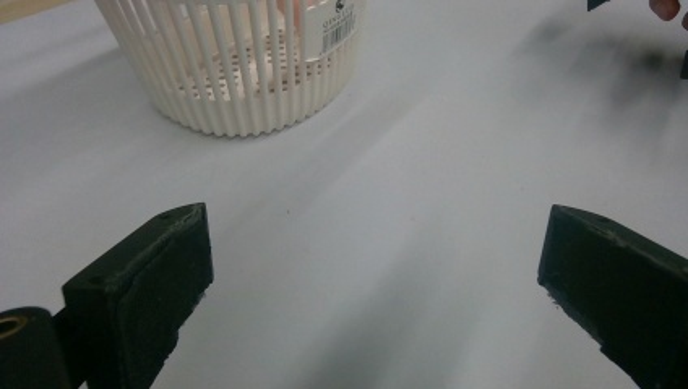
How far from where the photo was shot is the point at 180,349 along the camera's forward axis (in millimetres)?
144

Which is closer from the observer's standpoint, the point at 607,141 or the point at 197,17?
the point at 197,17

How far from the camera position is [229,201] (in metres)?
0.188

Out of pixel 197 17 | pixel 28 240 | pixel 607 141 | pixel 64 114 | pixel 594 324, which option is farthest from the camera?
pixel 607 141

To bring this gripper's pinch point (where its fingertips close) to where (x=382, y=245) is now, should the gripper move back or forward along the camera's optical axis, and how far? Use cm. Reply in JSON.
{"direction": "forward", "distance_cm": 6.6}

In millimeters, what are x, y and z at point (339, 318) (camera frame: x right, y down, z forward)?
(-2, 55, 157)

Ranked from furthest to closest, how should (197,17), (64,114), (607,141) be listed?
(607,141), (64,114), (197,17)

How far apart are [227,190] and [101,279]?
13.7 centimetres

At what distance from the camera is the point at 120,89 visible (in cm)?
23.2

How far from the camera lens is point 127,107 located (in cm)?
22.4

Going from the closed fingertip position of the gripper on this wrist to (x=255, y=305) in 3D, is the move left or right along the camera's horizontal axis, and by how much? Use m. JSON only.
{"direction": "left", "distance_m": 0.049}

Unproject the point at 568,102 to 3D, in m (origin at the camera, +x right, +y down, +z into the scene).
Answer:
(0.167, -0.069, 0.261)

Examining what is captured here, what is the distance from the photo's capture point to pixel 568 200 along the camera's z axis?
20.6 centimetres

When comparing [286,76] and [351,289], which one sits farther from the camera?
[286,76]

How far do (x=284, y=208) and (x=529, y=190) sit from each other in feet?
0.470

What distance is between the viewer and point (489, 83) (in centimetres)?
26.7

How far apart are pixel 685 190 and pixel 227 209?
275mm

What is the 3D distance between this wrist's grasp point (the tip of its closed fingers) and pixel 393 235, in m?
0.073

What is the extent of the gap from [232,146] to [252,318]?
104 mm

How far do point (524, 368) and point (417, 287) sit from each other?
55 mm

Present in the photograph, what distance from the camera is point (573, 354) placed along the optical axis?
0.155 meters

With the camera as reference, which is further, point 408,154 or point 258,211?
point 408,154

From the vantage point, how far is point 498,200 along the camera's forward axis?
0.202 meters

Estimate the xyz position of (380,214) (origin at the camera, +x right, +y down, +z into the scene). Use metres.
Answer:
(0.020, 0.011, 0.190)

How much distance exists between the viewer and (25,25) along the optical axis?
26.8 centimetres

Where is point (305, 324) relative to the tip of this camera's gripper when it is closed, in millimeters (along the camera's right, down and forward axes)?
(-26, 50, 40)

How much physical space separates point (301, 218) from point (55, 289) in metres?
0.113
